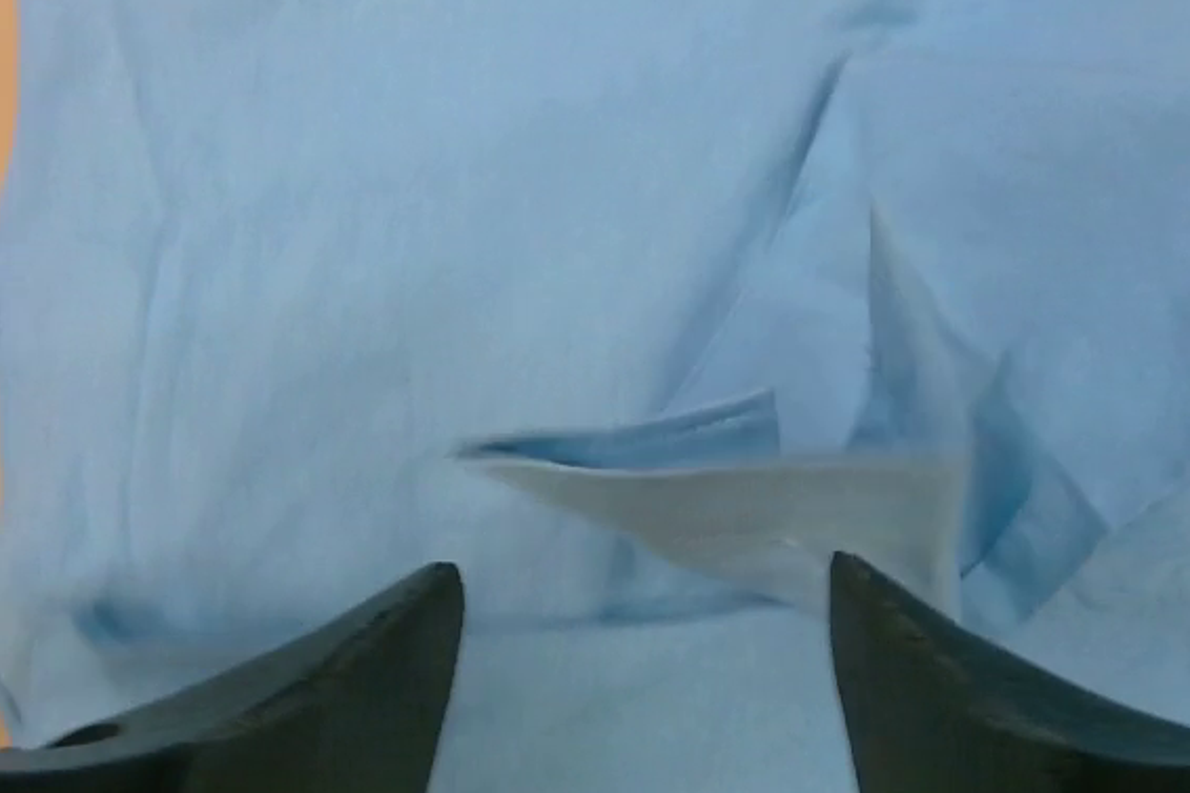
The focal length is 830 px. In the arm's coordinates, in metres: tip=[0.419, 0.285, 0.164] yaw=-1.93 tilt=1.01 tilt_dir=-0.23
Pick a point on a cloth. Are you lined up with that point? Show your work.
Cloth: pixel (924, 268)
Where the gripper would land if lowered vertically: (736, 579)
Error right in the picture ~ 0.064 m
Error up in the picture ~ 0.098 m
Picture right, in the arm's axes = (cos(yaw), sin(yaw)) = (cos(-1.93), sin(-1.93)) = (-0.352, -0.936)
Picture up, in the arm's axes = (-sin(yaw), cos(yaw)) = (0.936, -0.352)
Move = error right * picture right + error up * picture up = 0.064 * (-0.352, -0.936) + 0.098 * (0.936, -0.352) = (0.069, -0.094) m
New position = tip + move = (0.419, 0.285) + (0.069, -0.094) = (0.488, 0.191) m
Length of the move = sqrt(0.069**2 + (-0.094)**2) = 0.117 m
Lined up (within 0.02 m)? 0.117 >= 0.02, so no
